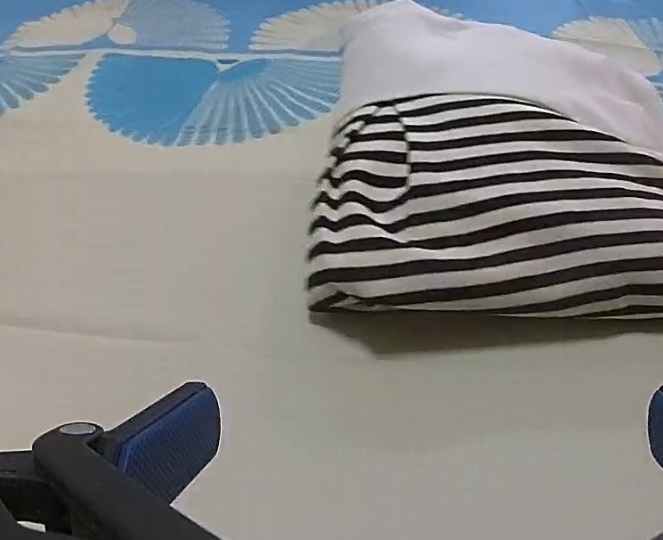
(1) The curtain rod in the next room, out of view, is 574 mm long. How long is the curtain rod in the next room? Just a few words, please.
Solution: 574 mm
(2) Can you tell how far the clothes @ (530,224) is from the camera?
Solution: ~13.7 in
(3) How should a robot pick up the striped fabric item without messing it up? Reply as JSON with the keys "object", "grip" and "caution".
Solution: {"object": "black-and-white striped fabric item", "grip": "pinch all the layers together gently at an edge", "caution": "lift slowly and keep the layers together so it doesn't come undone"}
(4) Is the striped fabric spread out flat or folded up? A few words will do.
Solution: Folded up
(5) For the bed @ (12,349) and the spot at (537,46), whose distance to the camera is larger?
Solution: the spot at (537,46)
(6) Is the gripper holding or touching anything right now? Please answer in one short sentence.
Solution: The gripper isn't holding or touching anything.
